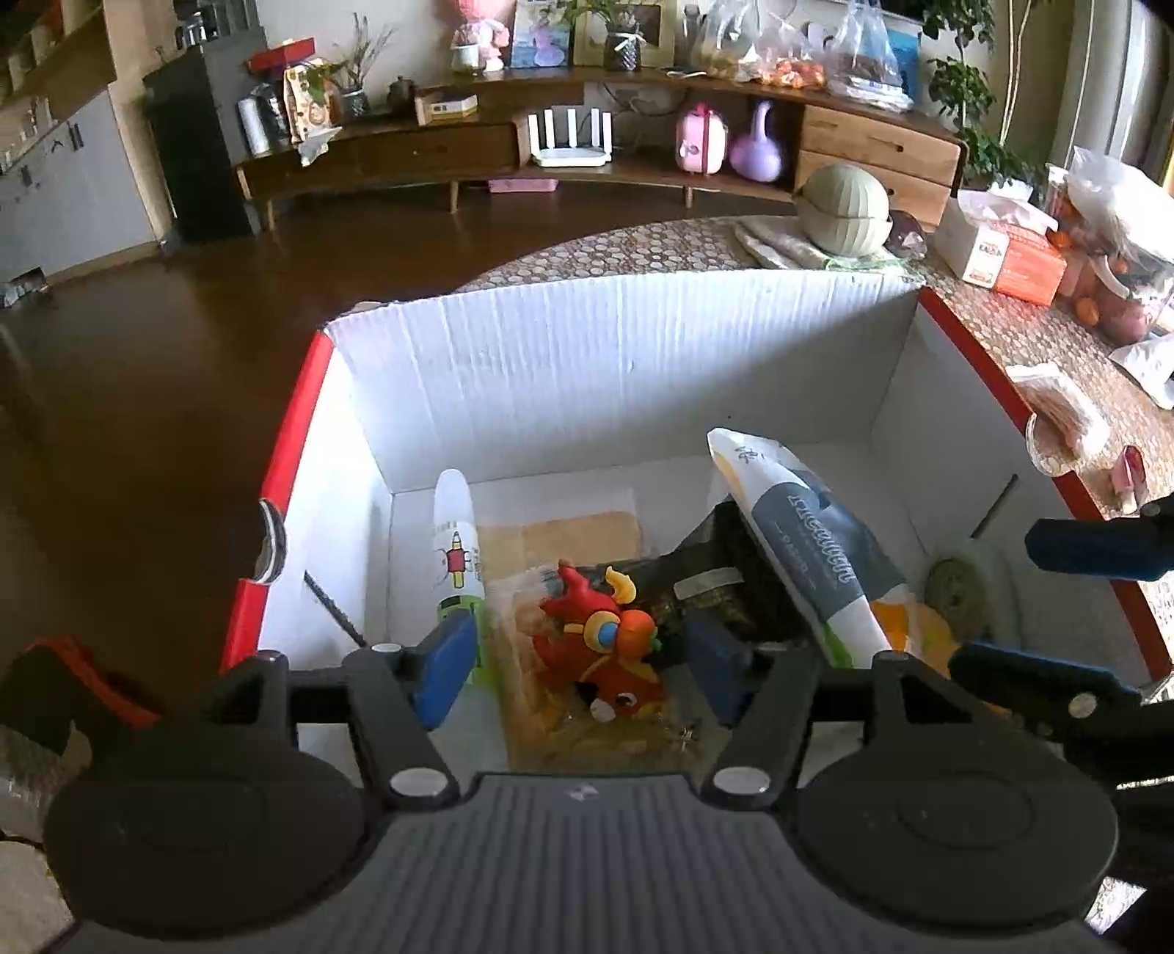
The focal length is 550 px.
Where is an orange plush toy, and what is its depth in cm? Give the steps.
Location: (605, 643)
Opposite edges: (535, 648), (656, 632)
Size in the image = √((656 - 535)² + (648 - 632)²) = 122 px
True size ≈ 3.8 cm
Distance from the camera = focal length · true size / size in the image = 550 · 3.8 / 122 = 17.1 cm
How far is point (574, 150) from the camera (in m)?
1.501
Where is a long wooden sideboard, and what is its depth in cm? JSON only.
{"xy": [910, 153], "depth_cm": 113.0}
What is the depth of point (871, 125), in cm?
111.0
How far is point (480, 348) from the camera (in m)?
0.220
